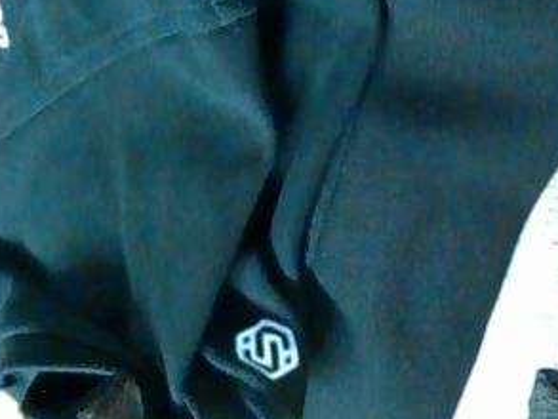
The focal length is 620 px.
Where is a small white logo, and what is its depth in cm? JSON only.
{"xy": [269, 353], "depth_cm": 17.9}
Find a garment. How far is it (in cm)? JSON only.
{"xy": [155, 120], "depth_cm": 18.7}
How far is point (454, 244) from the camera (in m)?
0.18
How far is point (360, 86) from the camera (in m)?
0.17
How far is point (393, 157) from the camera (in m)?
0.17
